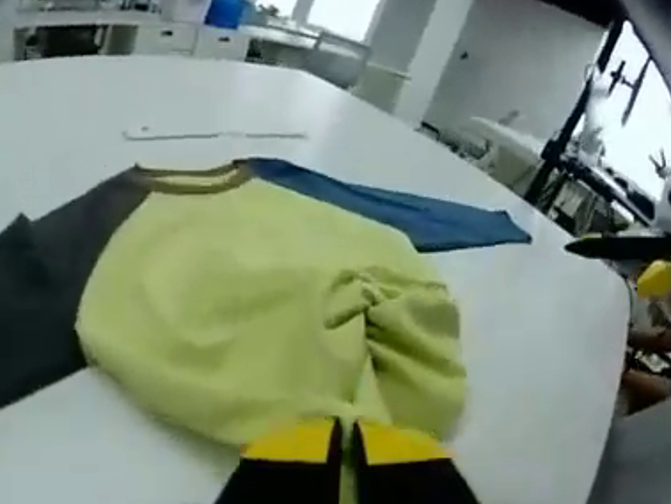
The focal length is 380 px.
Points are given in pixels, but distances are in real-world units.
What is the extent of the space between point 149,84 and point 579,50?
508.0 centimetres

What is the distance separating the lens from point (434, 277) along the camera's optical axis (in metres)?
0.334

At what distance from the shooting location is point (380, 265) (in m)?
0.321

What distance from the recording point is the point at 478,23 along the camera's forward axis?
4.319 metres

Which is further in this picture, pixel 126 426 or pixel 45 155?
pixel 45 155

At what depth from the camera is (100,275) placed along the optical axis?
0.713ft

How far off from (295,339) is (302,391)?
0.031 meters

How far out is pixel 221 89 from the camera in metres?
0.701

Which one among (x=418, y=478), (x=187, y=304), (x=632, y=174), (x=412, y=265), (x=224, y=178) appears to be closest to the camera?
(x=418, y=478)

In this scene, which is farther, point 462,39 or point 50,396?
point 462,39

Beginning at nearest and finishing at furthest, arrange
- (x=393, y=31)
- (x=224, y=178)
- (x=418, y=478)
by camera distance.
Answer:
(x=418, y=478) → (x=224, y=178) → (x=393, y=31)

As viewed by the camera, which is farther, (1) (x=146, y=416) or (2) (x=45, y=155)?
(2) (x=45, y=155)

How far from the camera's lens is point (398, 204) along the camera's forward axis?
48.0 cm

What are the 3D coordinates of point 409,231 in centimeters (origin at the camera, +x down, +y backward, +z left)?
(-2.4, -42.4, -8.4)

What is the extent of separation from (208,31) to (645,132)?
4337 millimetres

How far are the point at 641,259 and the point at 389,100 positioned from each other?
3986mm

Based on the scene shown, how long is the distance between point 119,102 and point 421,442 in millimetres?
630

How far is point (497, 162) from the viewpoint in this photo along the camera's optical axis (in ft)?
7.770

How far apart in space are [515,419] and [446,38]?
485.3 cm

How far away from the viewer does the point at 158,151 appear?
400 mm

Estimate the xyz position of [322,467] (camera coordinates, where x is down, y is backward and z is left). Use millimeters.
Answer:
(53, -81, 3)

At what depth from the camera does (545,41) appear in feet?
12.432

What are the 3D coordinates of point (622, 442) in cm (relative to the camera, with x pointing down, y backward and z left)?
(17.5, -23.6, -26.6)
